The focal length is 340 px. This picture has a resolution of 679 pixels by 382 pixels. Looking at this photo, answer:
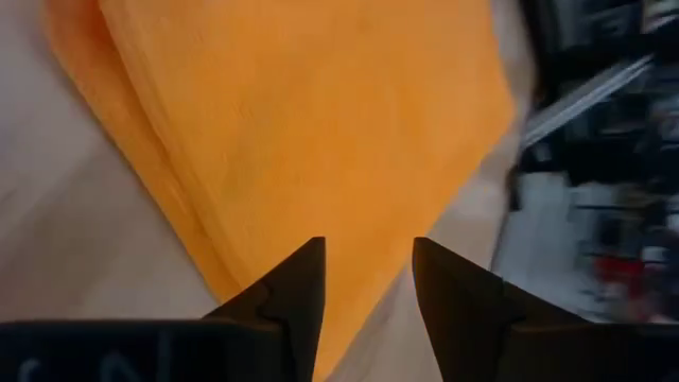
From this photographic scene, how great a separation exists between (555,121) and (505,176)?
0.126m

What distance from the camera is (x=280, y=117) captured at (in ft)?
0.481

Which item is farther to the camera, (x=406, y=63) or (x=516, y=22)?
(x=516, y=22)

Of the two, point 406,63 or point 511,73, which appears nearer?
point 406,63

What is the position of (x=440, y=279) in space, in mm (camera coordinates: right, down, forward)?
(23, 20, 81)

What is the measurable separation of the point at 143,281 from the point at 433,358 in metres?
0.223

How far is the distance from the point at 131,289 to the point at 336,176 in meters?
0.099

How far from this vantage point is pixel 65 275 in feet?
0.314

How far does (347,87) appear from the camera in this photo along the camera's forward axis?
17.6 cm

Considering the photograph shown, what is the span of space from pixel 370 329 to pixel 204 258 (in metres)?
0.115

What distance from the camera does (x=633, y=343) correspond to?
3.6 centimetres

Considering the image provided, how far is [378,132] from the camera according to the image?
196 millimetres

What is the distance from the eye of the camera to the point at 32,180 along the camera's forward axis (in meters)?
0.090

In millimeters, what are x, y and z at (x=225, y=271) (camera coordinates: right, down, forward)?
(-45, 29, 132)

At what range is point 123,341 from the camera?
0.111 ft

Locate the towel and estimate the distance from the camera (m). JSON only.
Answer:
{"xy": [317, 117], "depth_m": 0.162}

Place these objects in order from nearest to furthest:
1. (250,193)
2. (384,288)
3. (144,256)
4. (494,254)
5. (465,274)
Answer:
(465,274) → (144,256) → (250,193) → (384,288) → (494,254)

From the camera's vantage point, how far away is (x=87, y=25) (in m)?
0.097
